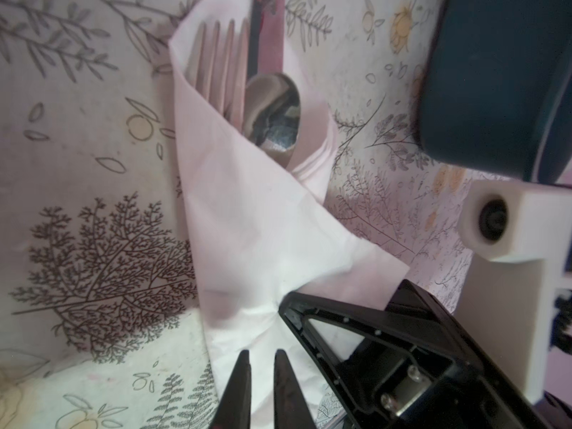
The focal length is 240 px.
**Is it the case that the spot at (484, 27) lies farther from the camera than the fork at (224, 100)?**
Yes.

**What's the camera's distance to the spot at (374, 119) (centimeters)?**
15.0 centimeters.

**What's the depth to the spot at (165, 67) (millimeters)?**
74 millimeters.

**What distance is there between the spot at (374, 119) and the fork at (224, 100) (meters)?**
0.099 meters.

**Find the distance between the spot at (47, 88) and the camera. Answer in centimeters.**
5.8 centimeters.

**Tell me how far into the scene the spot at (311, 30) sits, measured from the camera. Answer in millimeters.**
105 millimeters.

